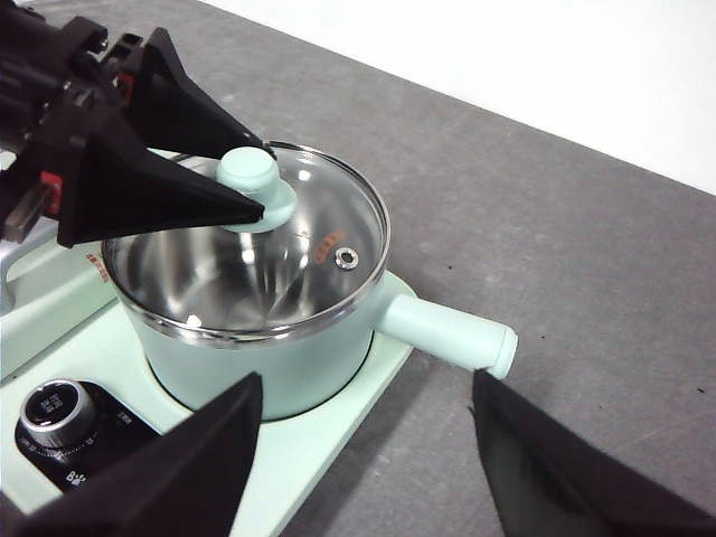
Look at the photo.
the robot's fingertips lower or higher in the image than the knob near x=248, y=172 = lower
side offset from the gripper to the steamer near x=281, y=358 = 4 cm to the left
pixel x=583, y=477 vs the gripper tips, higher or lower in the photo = lower
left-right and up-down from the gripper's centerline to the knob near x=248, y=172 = 6 cm to the left, 3 cm up
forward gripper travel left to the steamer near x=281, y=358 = 12 cm
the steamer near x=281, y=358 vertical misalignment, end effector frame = 6 cm down
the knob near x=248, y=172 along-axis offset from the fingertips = 15 cm
